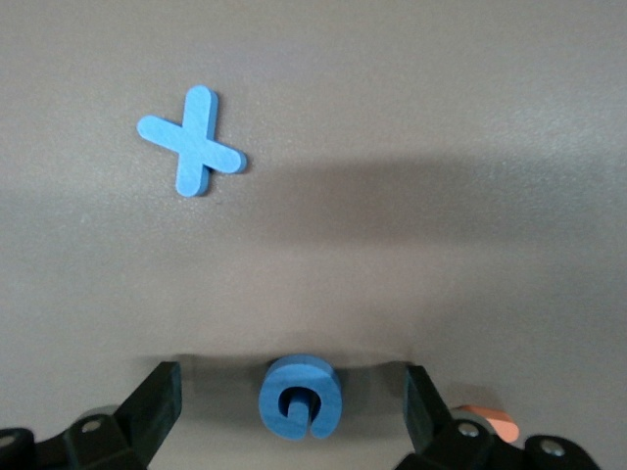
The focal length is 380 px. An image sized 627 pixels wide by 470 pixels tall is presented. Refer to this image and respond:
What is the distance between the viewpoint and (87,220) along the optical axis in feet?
0.469

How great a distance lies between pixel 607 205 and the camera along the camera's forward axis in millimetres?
135

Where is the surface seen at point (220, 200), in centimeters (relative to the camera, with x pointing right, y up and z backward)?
(-3.5, 1.4, -14.0)

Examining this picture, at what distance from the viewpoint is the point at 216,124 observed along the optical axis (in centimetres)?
13.6

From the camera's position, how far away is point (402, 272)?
0.463ft

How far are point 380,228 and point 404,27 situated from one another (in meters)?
0.070

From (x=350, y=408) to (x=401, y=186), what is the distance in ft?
0.291

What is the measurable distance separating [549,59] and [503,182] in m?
0.044

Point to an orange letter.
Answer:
(506, 431)

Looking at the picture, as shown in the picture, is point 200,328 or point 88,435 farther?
point 200,328

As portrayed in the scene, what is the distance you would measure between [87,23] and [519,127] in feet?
0.514

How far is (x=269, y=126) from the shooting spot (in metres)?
0.136

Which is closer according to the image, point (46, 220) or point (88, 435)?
point (88, 435)

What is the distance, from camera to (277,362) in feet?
0.479

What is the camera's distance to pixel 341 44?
0.131 metres

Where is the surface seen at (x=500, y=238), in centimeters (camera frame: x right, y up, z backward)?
(6.7, 0.0, -13.8)

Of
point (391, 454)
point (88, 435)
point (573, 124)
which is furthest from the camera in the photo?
point (391, 454)

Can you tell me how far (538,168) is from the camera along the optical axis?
134 mm
